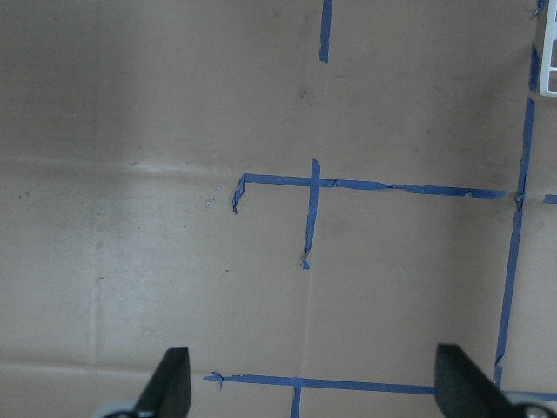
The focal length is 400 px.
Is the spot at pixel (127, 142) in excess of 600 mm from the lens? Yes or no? No.
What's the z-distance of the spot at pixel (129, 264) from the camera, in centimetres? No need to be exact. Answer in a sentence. In this image, the depth of the spot at pixel (129, 264) is roughly 48 cm.
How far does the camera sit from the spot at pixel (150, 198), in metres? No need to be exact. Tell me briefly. The spot at pixel (150, 198) sits 0.47 m from the camera.
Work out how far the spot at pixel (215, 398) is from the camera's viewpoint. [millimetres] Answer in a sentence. In camera coordinates, the spot at pixel (215, 398) has a depth of 493 mm.
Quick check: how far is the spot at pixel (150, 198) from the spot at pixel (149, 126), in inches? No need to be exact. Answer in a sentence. The direct distance between the spot at pixel (150, 198) and the spot at pixel (149, 126) works out to 3 in.
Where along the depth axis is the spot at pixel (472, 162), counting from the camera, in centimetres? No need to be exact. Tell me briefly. The spot at pixel (472, 162) sits 46 cm from the camera.
